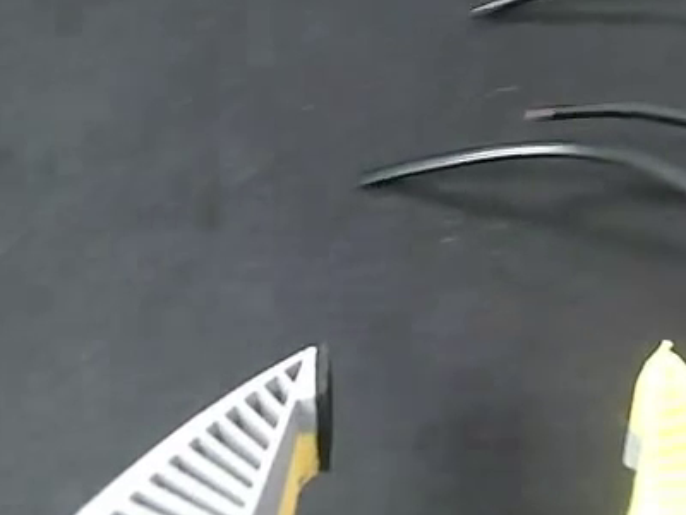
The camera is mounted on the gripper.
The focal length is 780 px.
What's the camera depth reading for point (640, 294) (centimetres)?
Answer: The camera sees point (640, 294) at a depth of 21.5 cm.
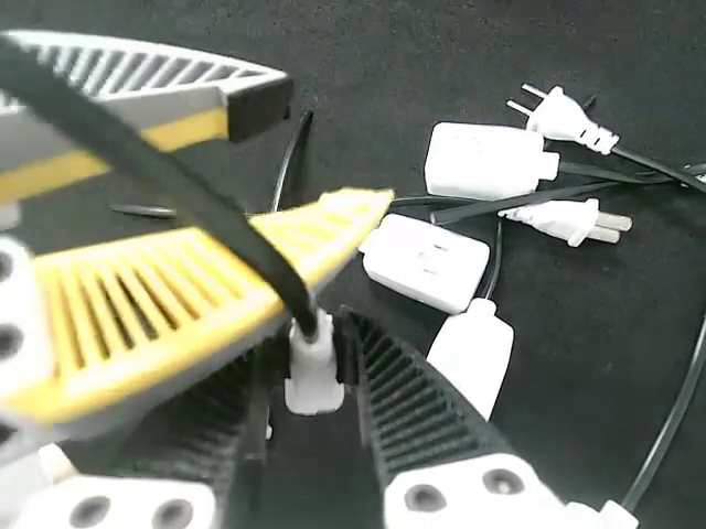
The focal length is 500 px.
What's the camera depth reading for the white plug near (312, 380) (centimetres)?
Answer: The camera sees the white plug near (312, 380) at a depth of 12.2 cm.
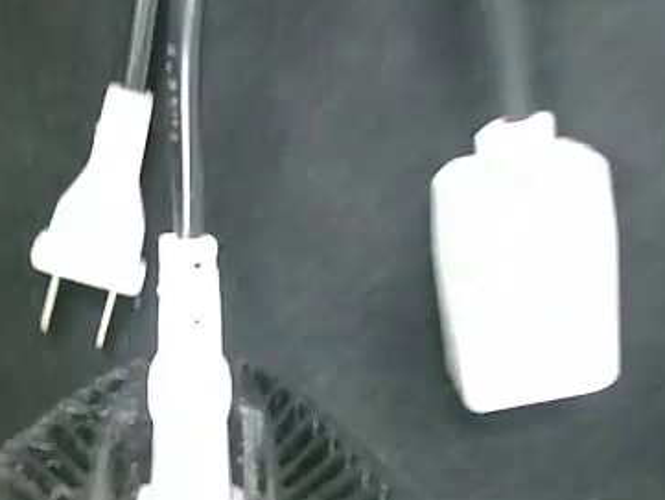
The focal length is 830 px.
What's the camera depth reading for the loose two-prong plug near (96, 227) (centimetres)?
Answer: The camera sees the loose two-prong plug near (96, 227) at a depth of 17.6 cm.
